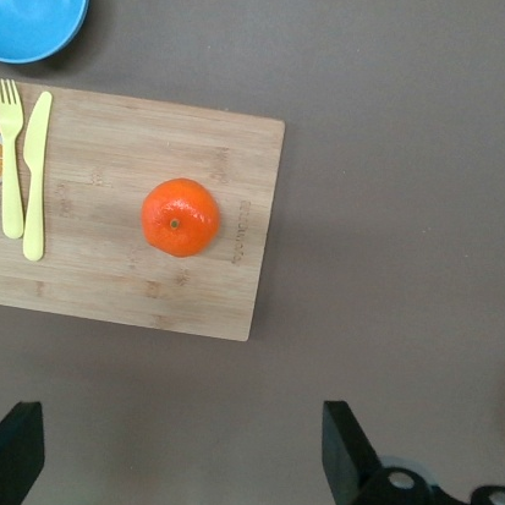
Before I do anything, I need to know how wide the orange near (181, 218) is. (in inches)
About 2.9 in.

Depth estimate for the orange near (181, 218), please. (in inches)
About 16.8 in.

